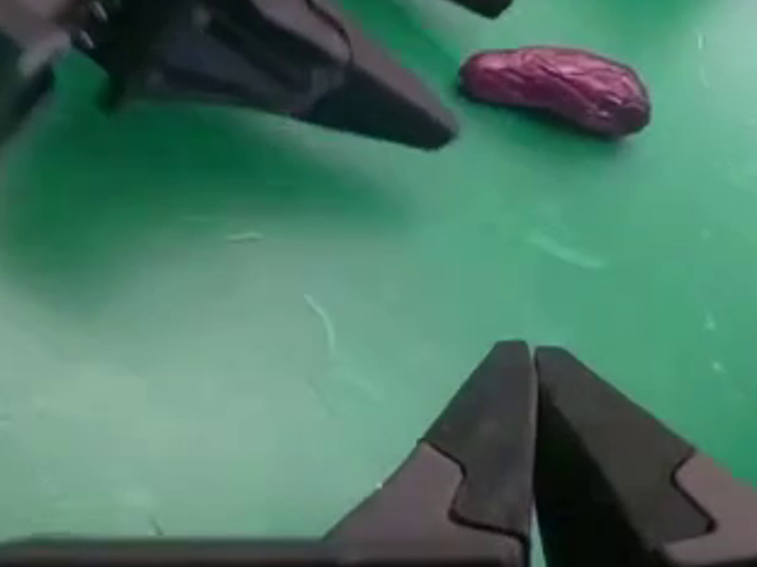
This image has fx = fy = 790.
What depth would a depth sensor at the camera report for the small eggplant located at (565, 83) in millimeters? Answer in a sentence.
The distance from the camera to the small eggplant located at (565, 83) is 230 millimeters.
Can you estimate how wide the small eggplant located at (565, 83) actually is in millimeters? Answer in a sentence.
The small eggplant located at (565, 83) is approximately 19 millimeters in width.
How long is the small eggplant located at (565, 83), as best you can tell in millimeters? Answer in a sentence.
The estimate for the length of the small eggplant located at (565, 83) is 56 millimeters.
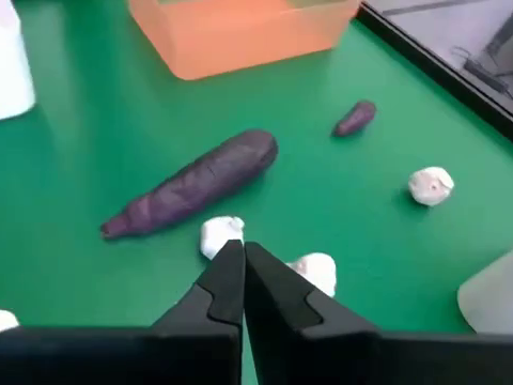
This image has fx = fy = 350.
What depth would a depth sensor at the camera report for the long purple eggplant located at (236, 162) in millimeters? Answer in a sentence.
The distance from the camera to the long purple eggplant located at (236, 162) is 279 millimeters.
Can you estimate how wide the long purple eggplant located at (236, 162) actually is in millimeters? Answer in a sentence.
The long purple eggplant located at (236, 162) is approximately 34 millimeters in width.
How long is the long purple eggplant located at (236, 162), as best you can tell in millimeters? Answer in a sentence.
The estimate for the length of the long purple eggplant located at (236, 162) is 151 millimeters.
